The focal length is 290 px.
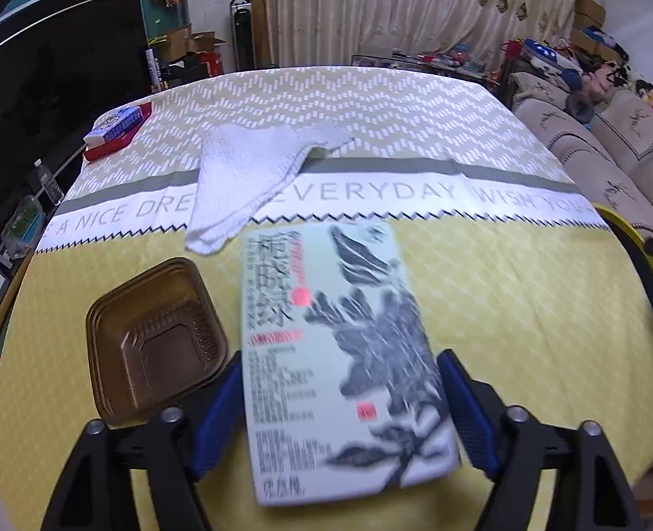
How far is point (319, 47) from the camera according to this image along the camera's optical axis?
212.9 cm

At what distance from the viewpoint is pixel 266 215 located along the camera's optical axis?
0.187 metres

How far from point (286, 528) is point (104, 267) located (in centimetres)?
19.6

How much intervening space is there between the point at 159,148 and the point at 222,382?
28.4 centimetres

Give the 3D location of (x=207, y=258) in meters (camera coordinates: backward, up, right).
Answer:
(-0.165, 0.005, -0.072)

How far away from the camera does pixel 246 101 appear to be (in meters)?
0.321

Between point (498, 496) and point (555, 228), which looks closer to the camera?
point (498, 496)

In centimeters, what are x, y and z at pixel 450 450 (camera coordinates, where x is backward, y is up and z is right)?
(-7.8, -6.3, 4.2)

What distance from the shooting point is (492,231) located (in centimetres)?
18.2

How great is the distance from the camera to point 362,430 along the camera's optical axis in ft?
0.273

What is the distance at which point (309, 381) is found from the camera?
9.3 cm

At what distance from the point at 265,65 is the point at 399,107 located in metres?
2.559

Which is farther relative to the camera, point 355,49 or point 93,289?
point 355,49

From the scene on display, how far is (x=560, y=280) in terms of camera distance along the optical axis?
0.156 m

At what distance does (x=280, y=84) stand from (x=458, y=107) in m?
0.241

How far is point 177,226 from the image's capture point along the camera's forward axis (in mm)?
183

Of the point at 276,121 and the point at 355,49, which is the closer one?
the point at 276,121
